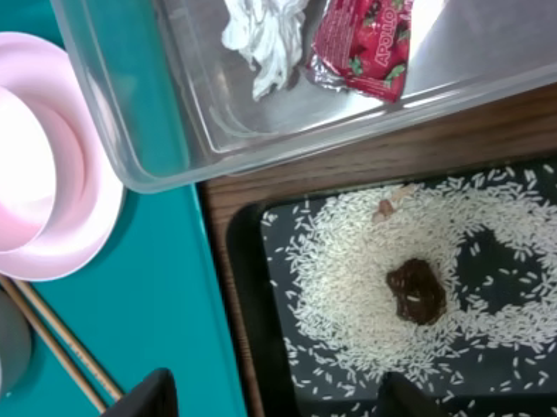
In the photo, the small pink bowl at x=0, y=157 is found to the left of the gripper.
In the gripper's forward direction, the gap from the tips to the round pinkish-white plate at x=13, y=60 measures 0.29 m.
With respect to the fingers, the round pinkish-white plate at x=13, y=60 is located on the left.
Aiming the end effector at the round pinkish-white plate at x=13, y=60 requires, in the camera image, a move up.
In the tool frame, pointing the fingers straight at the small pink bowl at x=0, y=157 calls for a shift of 0.22 m to the left and 0.03 m down.
